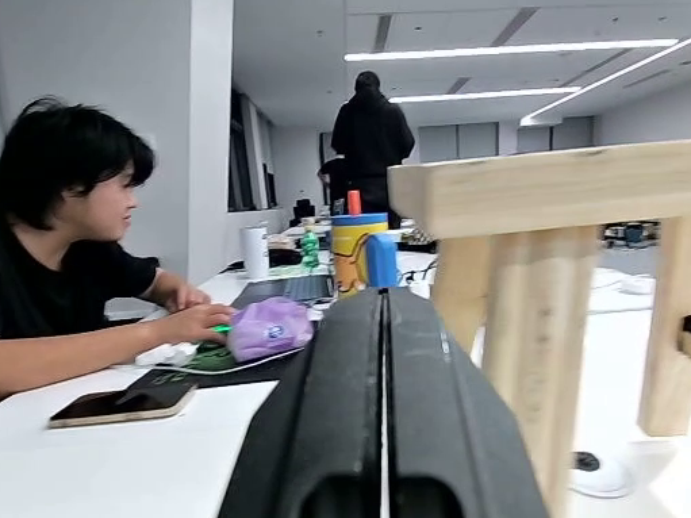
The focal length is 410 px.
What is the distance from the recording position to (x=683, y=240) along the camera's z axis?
26.1cm

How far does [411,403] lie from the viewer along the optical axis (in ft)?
0.196

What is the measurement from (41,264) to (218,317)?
0.365 m

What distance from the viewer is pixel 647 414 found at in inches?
12.43

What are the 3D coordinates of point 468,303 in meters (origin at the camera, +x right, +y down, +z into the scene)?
(0.079, 0.029, 0.256)

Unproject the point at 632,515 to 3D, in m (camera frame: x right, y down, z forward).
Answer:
(0.194, 0.174, 0.258)

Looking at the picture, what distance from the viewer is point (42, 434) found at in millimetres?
476

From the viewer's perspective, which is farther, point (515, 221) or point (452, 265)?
point (452, 265)

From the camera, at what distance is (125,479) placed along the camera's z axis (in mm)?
375

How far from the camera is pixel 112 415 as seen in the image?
1.601 ft

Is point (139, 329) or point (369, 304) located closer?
point (369, 304)

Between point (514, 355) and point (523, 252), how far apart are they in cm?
4.0

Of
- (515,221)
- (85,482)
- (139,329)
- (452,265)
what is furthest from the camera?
(139,329)

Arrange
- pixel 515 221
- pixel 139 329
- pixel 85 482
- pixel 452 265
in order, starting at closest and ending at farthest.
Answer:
pixel 515 221, pixel 452 265, pixel 85 482, pixel 139 329

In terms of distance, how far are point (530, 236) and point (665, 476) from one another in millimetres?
288

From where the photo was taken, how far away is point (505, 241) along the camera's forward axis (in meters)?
0.148

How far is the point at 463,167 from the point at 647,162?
0.216 feet

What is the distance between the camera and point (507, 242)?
148 mm

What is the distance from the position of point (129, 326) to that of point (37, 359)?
12.2 centimetres

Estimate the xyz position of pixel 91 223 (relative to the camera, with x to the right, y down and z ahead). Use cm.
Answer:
(-48.3, -6.6, 82.9)

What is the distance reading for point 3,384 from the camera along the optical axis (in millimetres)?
571

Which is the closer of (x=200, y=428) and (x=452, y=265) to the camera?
(x=452, y=265)

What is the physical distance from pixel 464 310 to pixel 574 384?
104 millimetres
